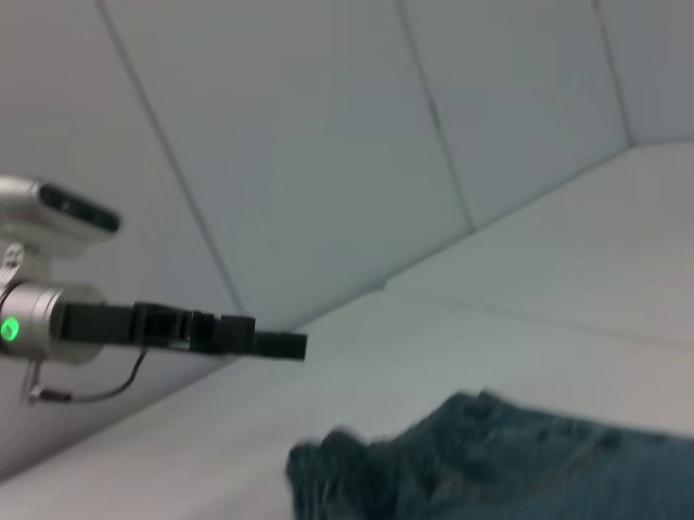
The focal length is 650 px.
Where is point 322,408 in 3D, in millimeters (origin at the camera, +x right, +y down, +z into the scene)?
(-30, 146, 653)

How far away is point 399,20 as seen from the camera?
3.010 ft

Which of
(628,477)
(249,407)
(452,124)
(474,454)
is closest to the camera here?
(628,477)

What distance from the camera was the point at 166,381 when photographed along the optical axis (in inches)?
33.49

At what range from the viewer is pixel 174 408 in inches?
31.03

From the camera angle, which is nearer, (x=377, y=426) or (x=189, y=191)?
(x=377, y=426)

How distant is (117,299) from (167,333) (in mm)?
375

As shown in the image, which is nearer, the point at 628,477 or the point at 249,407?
the point at 628,477

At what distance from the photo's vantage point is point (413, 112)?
3.125ft

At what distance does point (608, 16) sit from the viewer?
1.069 meters

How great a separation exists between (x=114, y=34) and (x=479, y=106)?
524 millimetres

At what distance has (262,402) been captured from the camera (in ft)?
2.345

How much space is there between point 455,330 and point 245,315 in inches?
12.11

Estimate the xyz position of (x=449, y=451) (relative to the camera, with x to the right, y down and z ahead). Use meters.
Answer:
(0.074, 0.145, 0.506)

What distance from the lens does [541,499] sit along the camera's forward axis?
0.420m

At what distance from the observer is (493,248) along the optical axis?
0.938 m

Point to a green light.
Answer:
(12, 330)

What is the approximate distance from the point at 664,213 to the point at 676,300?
0.257 m
